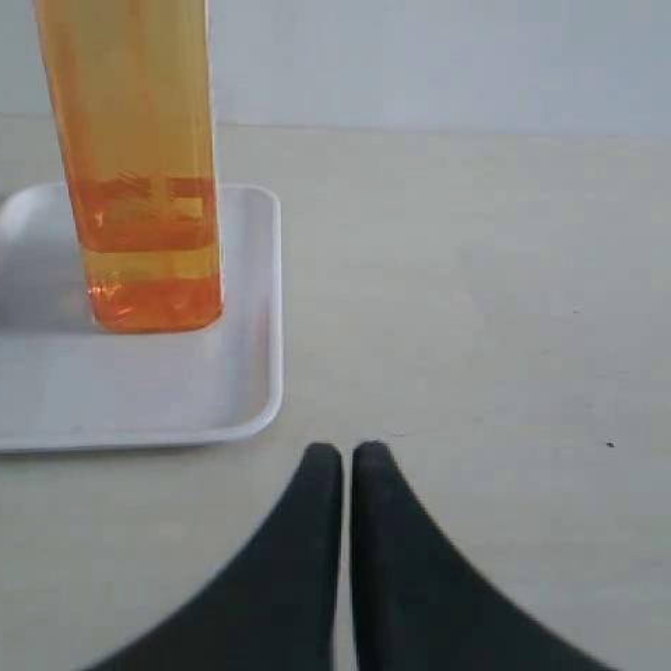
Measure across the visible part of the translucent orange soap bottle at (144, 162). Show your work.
Physical span: about 6.8 cm
Edge pixels: (65, 167), (213, 159)
Span in pixels = sqrt((213 - 65)^2 + (167 - 159)^2) = 148 px
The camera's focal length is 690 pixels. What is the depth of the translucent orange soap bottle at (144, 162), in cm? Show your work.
Distance = focal length * physical span / span in pixels = 690 * 6.8 / 148 = 31.7 cm
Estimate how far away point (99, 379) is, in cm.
37.1
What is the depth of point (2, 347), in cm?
38.8
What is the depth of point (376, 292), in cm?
45.3
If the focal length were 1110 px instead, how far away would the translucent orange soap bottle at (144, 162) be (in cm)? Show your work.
Distance = focal length * physical span / span in pixels = 1110 * 6.8 / 148 = 51.0 cm
